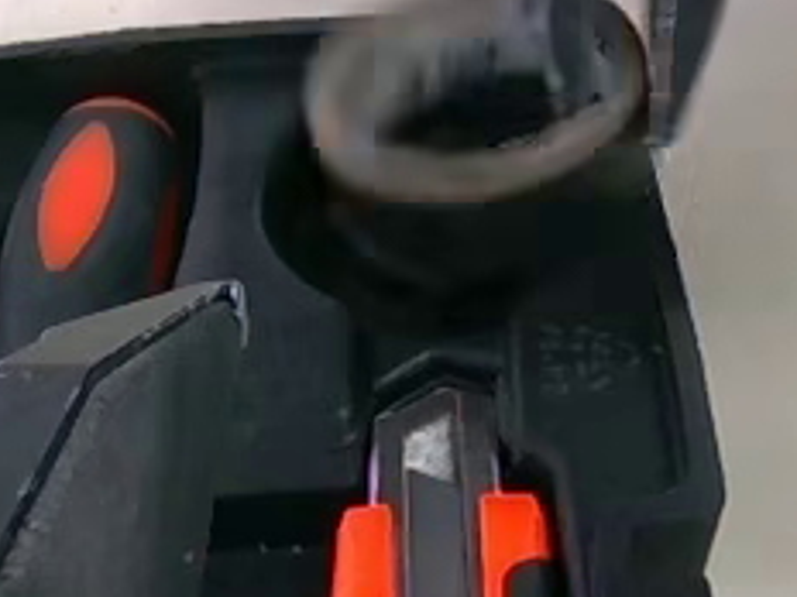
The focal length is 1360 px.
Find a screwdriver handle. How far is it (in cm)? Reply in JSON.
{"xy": [94, 224], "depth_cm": 21.6}
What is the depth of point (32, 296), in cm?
20.6
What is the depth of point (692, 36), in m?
0.213
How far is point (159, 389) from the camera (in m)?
0.085
